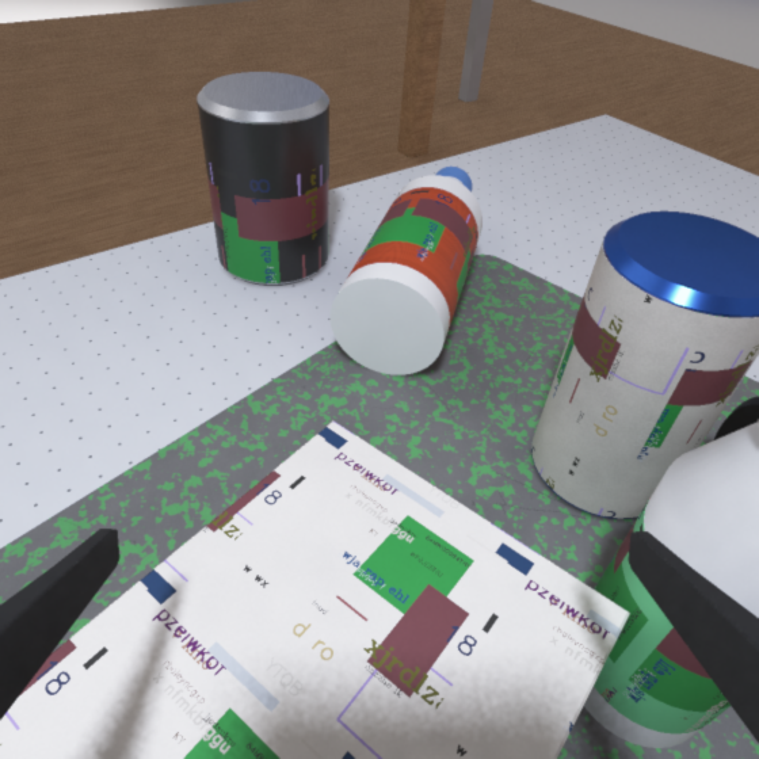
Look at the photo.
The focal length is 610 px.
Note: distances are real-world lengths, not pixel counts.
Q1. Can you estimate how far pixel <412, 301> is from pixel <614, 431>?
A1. 0.115 meters.

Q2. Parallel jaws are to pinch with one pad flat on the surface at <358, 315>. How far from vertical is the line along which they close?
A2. 90°.

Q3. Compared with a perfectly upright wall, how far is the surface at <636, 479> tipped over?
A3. 0°.

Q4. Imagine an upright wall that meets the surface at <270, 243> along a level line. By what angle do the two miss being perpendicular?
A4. 90°.

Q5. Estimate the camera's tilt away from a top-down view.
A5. 47°.

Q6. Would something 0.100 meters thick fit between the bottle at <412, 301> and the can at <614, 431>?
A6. Nope.

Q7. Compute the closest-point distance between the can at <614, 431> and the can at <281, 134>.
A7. 0.179 meters.

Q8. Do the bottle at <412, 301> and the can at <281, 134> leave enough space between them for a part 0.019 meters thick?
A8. Yep.

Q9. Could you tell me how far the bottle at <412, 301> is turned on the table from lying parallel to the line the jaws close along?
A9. 74°.

